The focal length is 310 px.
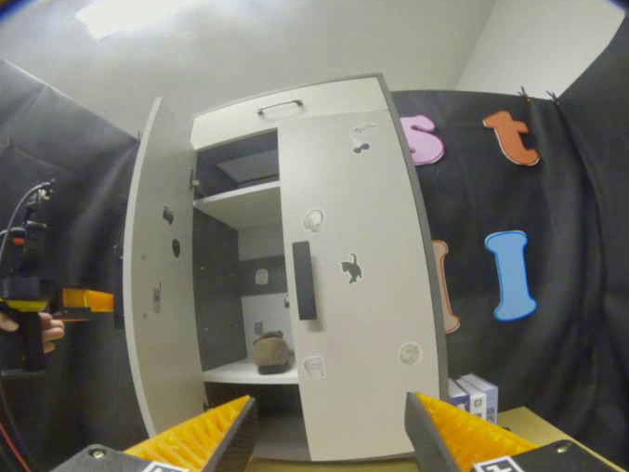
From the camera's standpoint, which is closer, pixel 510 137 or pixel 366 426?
pixel 366 426

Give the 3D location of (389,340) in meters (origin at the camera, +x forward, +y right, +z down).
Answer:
(0.455, 0.126, 0.195)

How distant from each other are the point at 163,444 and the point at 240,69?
2198 millimetres

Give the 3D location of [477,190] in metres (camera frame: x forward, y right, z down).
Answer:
(0.866, 0.527, -0.188)

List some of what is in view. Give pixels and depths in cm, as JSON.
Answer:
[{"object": "shoe cabinet", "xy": [290, 111], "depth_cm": 69.2}, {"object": "brown shoe", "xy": [271, 351], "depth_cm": 58.1}]

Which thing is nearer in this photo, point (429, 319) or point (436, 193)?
point (429, 319)

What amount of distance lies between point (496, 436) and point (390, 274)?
0.424m

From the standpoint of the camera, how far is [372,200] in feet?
1.745

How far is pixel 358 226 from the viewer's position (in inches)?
20.31

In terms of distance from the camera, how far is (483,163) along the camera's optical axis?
2.888ft

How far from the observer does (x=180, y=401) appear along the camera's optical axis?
1.452 feet

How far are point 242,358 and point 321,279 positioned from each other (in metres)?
0.473

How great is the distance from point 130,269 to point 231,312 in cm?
41.4

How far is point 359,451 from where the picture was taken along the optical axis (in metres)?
0.384

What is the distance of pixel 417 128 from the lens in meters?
0.956

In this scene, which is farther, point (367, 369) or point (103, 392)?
point (103, 392)

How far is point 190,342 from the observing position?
1.806ft

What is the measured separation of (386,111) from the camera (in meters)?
0.601
